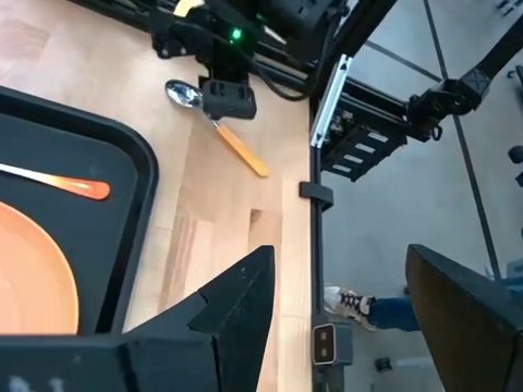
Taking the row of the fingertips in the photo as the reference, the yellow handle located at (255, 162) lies above it.
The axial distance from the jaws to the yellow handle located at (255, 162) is 0.398 meters.
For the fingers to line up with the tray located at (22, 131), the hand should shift 0.321 meters left.
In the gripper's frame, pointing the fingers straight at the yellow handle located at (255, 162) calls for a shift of 0.090 meters left and 0.068 meters down.
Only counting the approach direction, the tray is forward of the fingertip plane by 0.280 meters.
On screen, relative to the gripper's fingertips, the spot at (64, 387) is lower.
